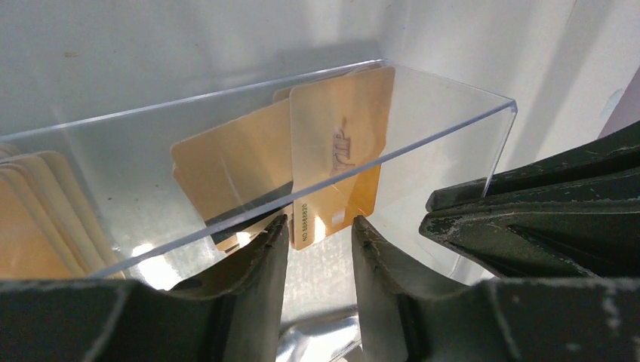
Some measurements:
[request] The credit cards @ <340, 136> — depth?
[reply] It's roughly 14.2 centimeters from the lens.
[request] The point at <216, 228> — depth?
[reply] It's roughly 12.6 centimeters from the lens.
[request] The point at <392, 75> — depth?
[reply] It's roughly 15.4 centimeters from the lens.
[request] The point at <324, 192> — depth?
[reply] It's roughly 15.5 centimeters from the lens.
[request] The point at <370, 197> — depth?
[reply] It's roughly 18.0 centimeters from the lens.
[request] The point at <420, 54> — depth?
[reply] It's roughly 16.0 centimeters from the lens.
